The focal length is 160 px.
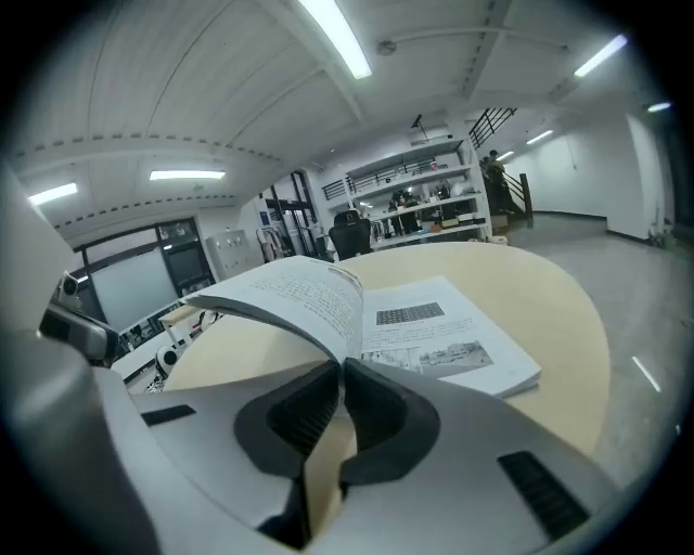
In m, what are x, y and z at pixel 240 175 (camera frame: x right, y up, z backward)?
(-2.221, 2.280, -2.810)

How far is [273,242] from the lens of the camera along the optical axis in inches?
188.54

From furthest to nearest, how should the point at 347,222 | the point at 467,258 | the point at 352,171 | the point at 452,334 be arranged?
the point at 352,171 > the point at 347,222 > the point at 467,258 > the point at 452,334

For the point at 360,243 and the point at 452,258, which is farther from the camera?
the point at 360,243

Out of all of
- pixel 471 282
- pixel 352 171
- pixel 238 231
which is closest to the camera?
pixel 471 282

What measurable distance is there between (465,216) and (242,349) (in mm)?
2693

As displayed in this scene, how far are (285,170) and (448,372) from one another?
4.105m

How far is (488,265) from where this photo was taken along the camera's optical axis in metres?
0.301

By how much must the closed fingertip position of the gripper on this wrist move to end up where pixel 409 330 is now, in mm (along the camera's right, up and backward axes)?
(91, -10, -90)

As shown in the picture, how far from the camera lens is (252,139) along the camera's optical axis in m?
1.949

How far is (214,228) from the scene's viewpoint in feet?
11.322

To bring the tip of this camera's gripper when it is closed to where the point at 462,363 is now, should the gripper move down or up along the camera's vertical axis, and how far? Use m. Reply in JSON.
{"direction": "down", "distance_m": 0.023}

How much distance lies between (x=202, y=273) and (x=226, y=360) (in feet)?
14.815

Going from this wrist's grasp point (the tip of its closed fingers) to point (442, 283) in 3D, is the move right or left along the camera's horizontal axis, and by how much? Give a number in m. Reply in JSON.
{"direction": "right", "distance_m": 0.203}

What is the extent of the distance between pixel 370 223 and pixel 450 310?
72.45 inches

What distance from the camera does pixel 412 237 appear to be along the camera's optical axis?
227.8 cm

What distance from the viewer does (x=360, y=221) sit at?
1.810 meters

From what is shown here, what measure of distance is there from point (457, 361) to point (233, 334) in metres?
0.454

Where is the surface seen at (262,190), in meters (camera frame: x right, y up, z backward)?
(-1.990, 2.243, -3.499)

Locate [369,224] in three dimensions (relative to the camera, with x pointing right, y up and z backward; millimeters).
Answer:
(302, 670, -1879)

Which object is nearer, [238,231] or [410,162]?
[410,162]

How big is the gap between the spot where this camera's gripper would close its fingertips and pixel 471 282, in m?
0.293

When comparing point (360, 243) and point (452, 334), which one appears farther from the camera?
point (360, 243)

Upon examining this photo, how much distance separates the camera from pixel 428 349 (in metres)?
0.154

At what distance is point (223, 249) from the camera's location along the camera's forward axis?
3175 mm

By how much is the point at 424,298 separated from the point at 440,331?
95mm

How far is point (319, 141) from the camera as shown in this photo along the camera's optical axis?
261.9 centimetres
